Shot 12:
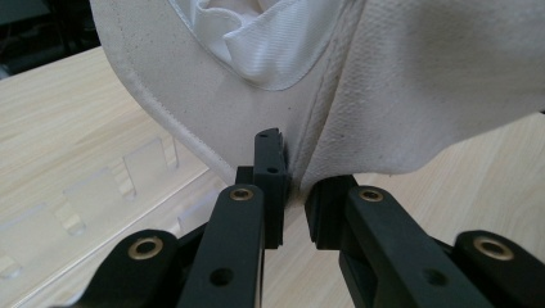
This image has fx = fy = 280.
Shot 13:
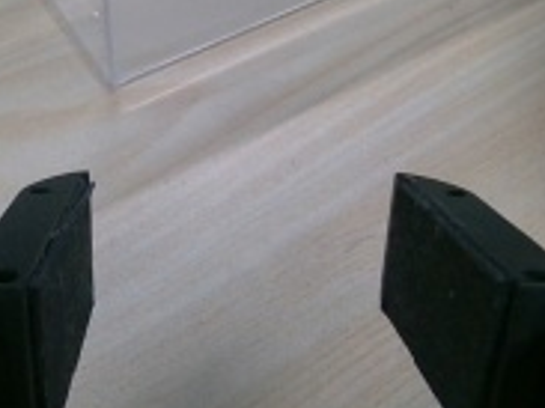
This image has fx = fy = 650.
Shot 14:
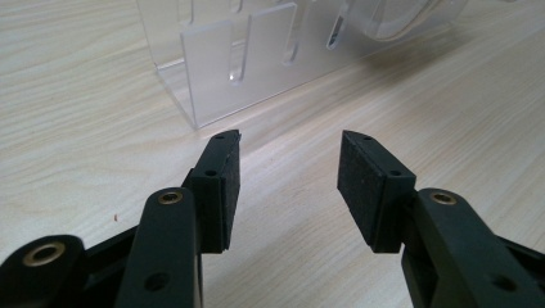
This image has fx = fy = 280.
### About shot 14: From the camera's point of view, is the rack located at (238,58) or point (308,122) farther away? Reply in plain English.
Depth comparison of point (308,122) and the rack located at (238,58): the farther is point (308,122).

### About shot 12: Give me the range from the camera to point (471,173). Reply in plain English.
Looking through the camera, point (471,173) is about 28.2 cm away.

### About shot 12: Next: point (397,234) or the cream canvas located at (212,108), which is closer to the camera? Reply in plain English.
For point (397,234) versus the cream canvas located at (212,108), closer to the camera is point (397,234).

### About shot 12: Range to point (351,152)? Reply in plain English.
Point (351,152) lies at roughly 7.8 cm from the camera.

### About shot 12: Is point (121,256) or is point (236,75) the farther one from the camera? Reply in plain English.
Between point (121,256) and point (236,75), the object deeper in the scene is point (236,75).

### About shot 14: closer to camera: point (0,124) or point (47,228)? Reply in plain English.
Between point (0,124) and point (47,228), the one more in the foreground is point (47,228).

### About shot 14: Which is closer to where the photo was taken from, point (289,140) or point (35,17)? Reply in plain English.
Point (289,140) and point (35,17) differ in depth, and the closer of them is point (289,140).

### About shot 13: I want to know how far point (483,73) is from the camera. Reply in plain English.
Point (483,73) lies at roughly 20.1 cm from the camera.

